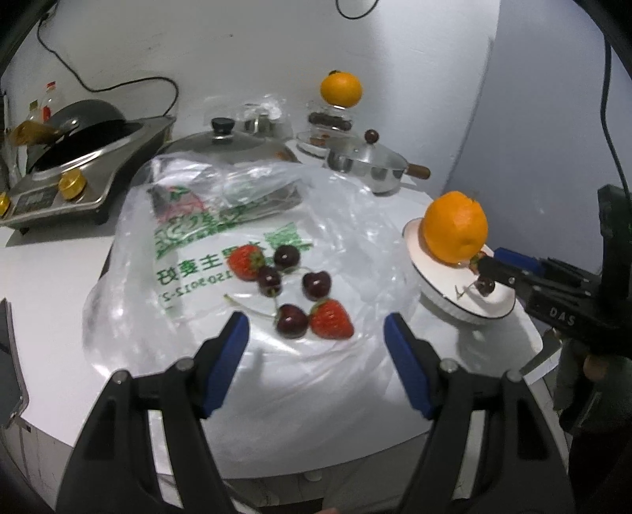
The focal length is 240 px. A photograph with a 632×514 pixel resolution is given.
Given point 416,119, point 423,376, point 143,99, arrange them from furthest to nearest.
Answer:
point 416,119 > point 143,99 > point 423,376

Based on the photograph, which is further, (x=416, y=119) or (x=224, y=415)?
(x=416, y=119)

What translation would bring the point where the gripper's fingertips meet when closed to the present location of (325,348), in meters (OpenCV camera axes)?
(0.010, 0.043, 0.063)

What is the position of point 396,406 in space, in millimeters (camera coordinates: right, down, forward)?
(67, 122, 161)

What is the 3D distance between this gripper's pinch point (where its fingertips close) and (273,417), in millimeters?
86

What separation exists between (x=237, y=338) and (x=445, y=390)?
8.6 centimetres

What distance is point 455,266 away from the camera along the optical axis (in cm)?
30.0

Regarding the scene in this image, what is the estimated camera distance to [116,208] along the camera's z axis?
0.279m

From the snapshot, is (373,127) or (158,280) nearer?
(158,280)

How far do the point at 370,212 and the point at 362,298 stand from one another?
8.8 centimetres

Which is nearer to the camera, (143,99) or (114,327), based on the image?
(114,327)

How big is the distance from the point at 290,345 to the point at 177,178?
21.4 cm

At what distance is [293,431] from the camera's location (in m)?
0.137

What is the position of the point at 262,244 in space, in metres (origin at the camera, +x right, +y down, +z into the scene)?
(-0.062, -0.014, 0.280)

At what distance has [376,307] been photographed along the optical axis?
22.6 centimetres

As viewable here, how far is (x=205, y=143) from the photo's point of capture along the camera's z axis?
0.335m

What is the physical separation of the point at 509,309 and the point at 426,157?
71.4cm

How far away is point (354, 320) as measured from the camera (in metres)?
0.218

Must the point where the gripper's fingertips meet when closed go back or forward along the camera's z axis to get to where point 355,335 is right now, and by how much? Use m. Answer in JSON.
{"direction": "forward", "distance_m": 0.076}

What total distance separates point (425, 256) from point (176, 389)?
0.316 metres

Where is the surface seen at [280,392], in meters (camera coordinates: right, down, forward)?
(-0.025, 0.101, 0.159)

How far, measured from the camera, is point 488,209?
493 millimetres

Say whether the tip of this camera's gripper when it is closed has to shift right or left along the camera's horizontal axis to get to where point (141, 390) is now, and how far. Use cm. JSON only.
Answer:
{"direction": "left", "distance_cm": 6.2}

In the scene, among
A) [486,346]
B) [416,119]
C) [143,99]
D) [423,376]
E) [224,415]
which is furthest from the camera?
[416,119]

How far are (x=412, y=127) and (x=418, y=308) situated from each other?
2.233 ft

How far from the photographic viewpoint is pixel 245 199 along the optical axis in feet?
0.857

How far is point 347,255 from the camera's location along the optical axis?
25.4 centimetres
